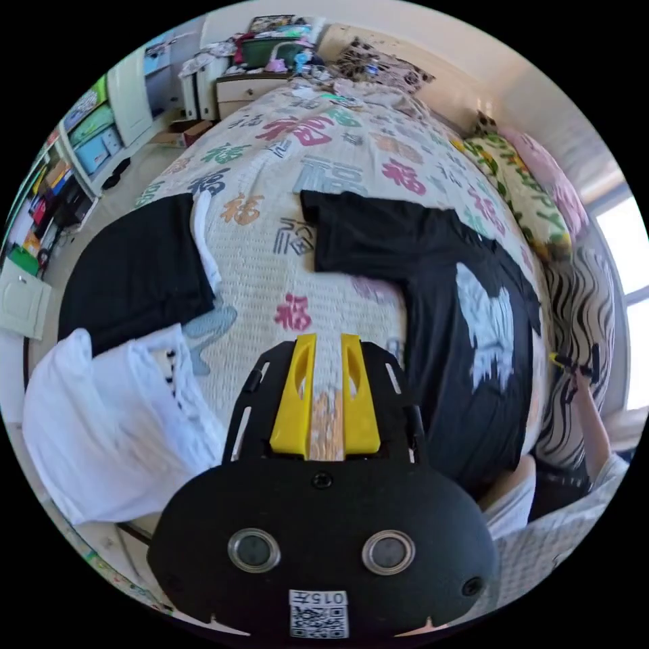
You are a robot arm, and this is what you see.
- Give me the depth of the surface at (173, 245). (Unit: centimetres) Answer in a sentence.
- I'd estimate 19.9 cm.
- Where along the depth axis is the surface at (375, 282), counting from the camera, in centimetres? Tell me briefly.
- Maybe 31.1 cm.
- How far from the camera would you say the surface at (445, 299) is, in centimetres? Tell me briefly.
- 33.8 cm, roughly.
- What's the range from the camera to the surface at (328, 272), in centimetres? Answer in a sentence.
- The surface at (328, 272) sits about 29.3 cm away.
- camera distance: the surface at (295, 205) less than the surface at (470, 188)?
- Yes
